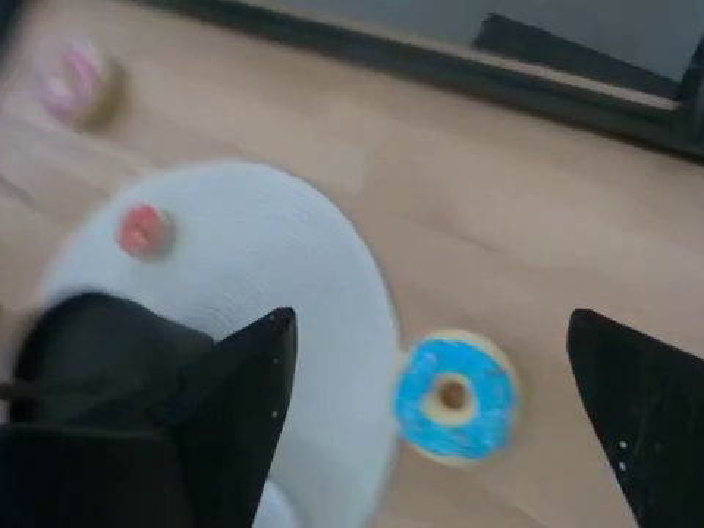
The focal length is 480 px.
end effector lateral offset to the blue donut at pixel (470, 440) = 1.5 inches right
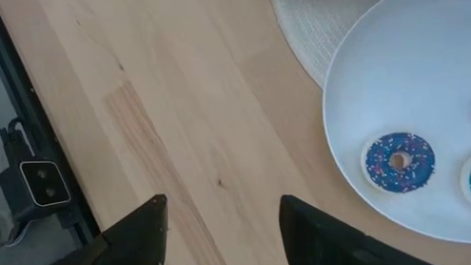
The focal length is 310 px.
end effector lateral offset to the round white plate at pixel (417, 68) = 6.4 inches right
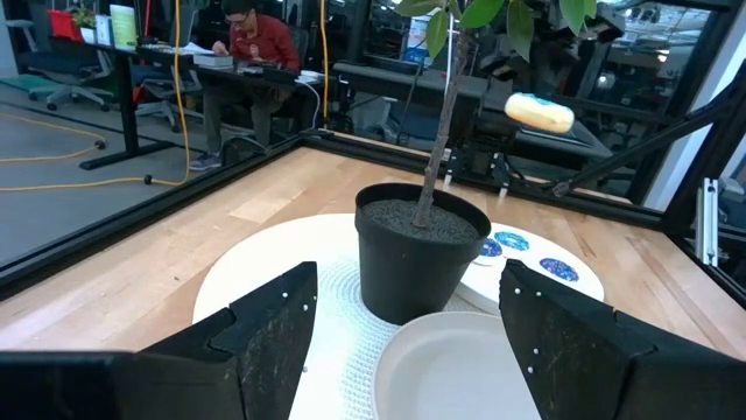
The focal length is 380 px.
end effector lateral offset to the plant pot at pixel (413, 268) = 0.7 inches right
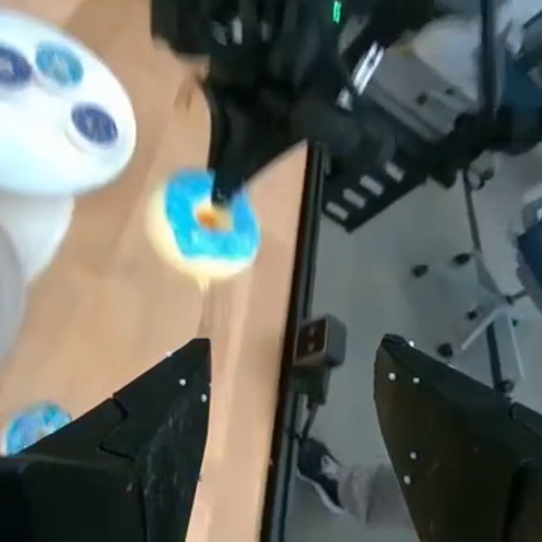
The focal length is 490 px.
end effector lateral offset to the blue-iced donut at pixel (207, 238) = 1.1 inches left
